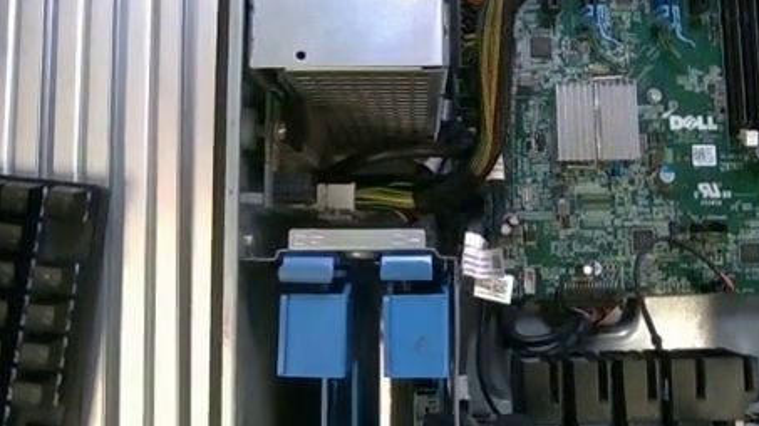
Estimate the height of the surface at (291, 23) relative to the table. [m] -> Roughly 0.16m.
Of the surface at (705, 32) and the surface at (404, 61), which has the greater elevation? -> The surface at (404, 61).
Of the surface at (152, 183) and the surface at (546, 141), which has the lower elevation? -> The surface at (152, 183).
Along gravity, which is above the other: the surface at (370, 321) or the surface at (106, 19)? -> The surface at (370, 321).
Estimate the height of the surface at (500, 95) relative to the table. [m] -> Roughly 0.10m.
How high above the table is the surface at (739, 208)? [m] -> Roughly 0.02m.
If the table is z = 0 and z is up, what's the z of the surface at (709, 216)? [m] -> Roughly 0.02m.
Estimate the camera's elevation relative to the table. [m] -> Roughly 0.37m.
